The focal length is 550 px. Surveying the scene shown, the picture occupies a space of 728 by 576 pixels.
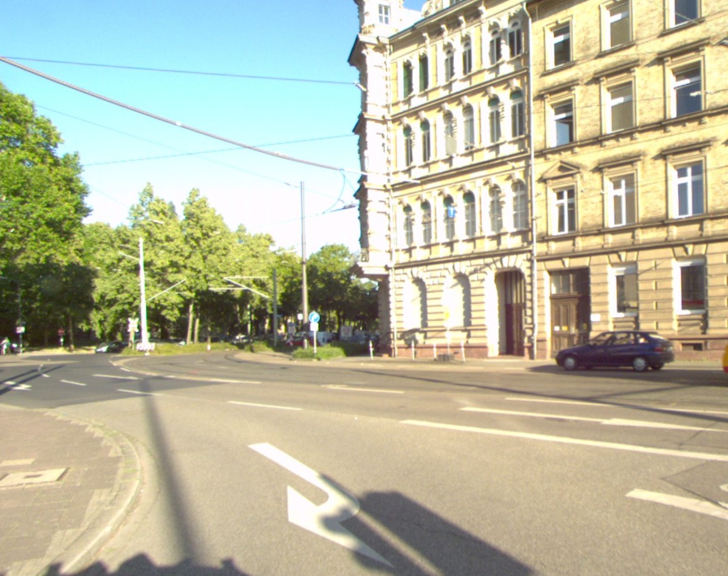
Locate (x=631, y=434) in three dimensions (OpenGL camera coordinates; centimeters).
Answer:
(388, -210, -723)

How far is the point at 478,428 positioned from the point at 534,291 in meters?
16.1

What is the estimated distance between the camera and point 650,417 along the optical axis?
8317mm

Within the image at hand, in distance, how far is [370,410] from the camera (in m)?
11.6

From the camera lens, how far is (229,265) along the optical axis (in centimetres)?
6377

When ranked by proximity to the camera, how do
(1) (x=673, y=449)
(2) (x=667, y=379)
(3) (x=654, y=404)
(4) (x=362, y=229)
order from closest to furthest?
(1) (x=673, y=449) < (3) (x=654, y=404) < (2) (x=667, y=379) < (4) (x=362, y=229)

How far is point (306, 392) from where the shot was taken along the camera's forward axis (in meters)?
15.8

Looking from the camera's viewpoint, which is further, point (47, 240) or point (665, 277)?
point (47, 240)

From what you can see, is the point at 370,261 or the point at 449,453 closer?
the point at 449,453

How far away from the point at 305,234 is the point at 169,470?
29.1 meters

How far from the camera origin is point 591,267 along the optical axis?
21.5m

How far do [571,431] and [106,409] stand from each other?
456 inches

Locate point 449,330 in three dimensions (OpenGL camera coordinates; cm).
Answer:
(443, -208, -2718)

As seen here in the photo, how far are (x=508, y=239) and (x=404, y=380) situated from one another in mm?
10225

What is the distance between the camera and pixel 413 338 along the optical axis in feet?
96.3

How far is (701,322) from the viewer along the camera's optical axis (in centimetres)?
1804

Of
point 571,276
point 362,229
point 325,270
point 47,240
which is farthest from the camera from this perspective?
point 325,270

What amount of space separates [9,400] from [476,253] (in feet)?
58.6

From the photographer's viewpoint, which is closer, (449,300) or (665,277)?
(665,277)

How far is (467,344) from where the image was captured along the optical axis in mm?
26108

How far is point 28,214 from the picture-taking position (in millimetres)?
54911

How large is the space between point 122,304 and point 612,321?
4962cm

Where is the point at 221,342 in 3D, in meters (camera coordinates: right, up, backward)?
(-15.66, -6.67, -70.90)
